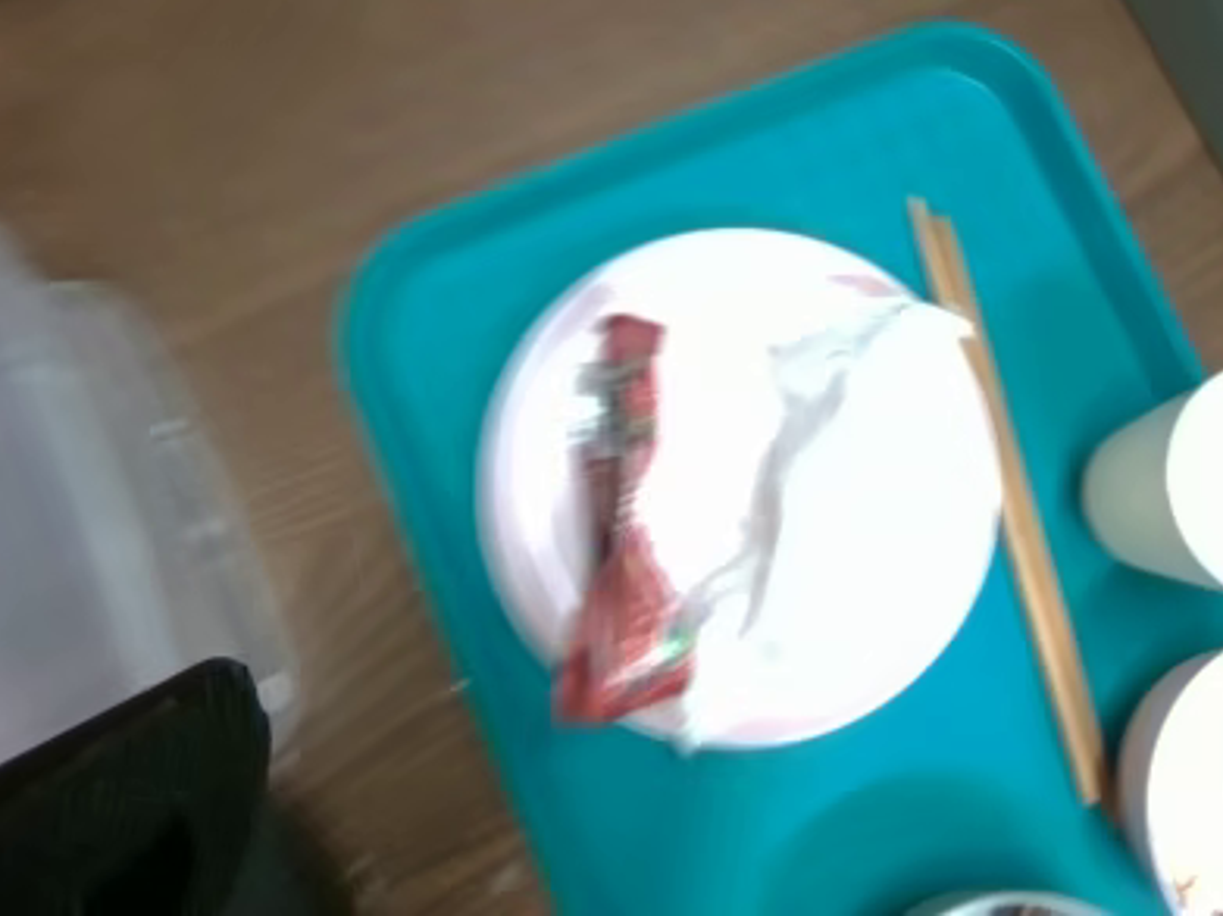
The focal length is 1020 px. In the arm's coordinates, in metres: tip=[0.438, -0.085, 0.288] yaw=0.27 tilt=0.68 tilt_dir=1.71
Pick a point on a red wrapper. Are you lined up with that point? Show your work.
Red wrapper: at (630, 664)
Where the gripper would land if lowered vertically: (665, 615)
Error right in the picture ≈ -0.011 m
Error up in the picture ≈ -0.016 m
Picture right, in the arm's axes = (cos(yaw), sin(yaw)) = (cos(0.27), sin(0.27)) = (0.964, 0.267)
Picture up, in the arm's axes = (-sin(yaw), cos(yaw)) = (-0.267, 0.964)
Move = error right · picture right + error up · picture up = -0.011 · (0.964, 0.267) + (-0.016) · (-0.267, 0.964) = (-0.006, -0.018) m
Target = tip + move = (0.438, -0.085) + (-0.006, -0.018) = (0.432, -0.103) m
Distance to move = √((-0.006)² + (-0.018)²) = 0.019 m
Lined up (within 0.02 m)? 0.019 < 0.02, so yes
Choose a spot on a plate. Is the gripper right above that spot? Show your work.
Plate: at (739, 289)
Where the gripper would land if lowered vertically: (665, 615)
Error right in the picture ≈ 0.026 m
Error up in the picture ≈ 0.123 m
Picture right, in the arm's axes = (cos(yaw), sin(yaw)) = (cos(0.27), sin(0.27)) = (0.964, 0.267)
Picture up, in the arm's axes = (-sin(yaw), cos(yaw)) = (-0.267, 0.964)
Move = error right · picture right + error up · picture up = 0.026 · (0.964, 0.267) + 0.123 · (-0.267, 0.964) = (-0.008, 0.126) m
Target = tip + move = (0.438, -0.085) + (-0.008, 0.126) = (0.430, 0.041) m
Distance to move = √((-0.008)² + 0.126²) = 0.126 m
Lined up (within 0.02 m)? 0.126 ≥ 0.02, so no
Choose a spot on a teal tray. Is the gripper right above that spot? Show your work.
Teal tray: at (864, 820)
Where the gripper would land if lowered vertically: (665, 615)
Error right in the picture ≈ 0.076 m
Error up in the picture ≈ -0.074 m
Picture right, in the arm's axes = (cos(yaw), sin(yaw)) = (cos(0.27), sin(0.27)) = (0.964, 0.267)
Picture up, in the arm's axes = (-sin(yaw), cos(yaw)) = (-0.267, 0.964)
Move = error right · picture right + error up · picture up = 0.076 · (0.964, 0.267) + (-0.074) · (-0.267, 0.964) = (0.093, -0.051) m
Target = tip + move = (0.438, -0.085) + (0.093, -0.051) = (0.531, -0.136) m
Distance to move = √(0.093² + (-0.051)²) = 0.106 m
Lined up (within 0.02 m)? 0.106 ≥ 0.02, so no
